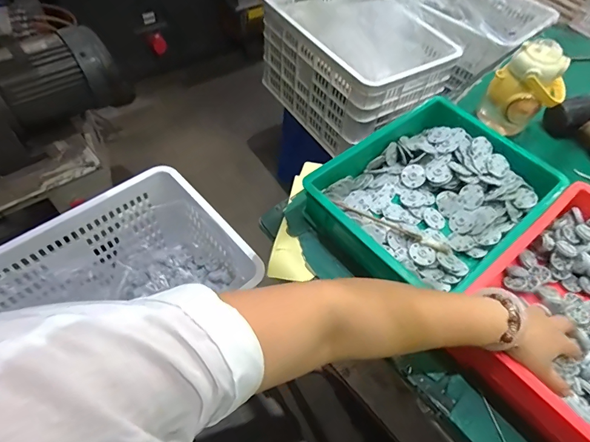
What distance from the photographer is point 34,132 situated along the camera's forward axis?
1.15 m

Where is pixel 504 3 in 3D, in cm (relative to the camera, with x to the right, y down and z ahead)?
(79.1, -81.9, 144.1)

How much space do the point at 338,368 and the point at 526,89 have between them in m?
0.62

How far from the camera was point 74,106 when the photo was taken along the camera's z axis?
112.6 centimetres

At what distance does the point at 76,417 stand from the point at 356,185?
0.53 m

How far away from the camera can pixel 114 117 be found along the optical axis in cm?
192.5

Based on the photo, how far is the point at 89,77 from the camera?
1073 millimetres

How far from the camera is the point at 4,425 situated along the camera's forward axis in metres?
0.15

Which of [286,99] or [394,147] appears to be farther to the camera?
[286,99]

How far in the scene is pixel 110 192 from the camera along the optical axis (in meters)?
0.81

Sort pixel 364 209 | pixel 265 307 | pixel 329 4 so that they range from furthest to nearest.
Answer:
pixel 329 4 → pixel 364 209 → pixel 265 307

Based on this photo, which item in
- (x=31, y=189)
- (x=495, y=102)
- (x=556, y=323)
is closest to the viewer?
(x=556, y=323)

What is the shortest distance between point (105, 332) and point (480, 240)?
21.90 inches

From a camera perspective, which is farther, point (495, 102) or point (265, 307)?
point (495, 102)

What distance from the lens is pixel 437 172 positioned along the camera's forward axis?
650 mm

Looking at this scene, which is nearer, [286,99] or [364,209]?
[364,209]

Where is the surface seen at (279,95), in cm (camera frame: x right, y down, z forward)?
(-5.4, -44.0, 133.8)

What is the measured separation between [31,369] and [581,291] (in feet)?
2.25

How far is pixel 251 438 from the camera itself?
113.7cm

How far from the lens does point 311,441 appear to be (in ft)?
3.73

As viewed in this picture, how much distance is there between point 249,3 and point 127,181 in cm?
147.7

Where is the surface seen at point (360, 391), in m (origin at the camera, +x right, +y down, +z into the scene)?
(0.129, 0.336, 0.753)

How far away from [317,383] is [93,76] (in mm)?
1118
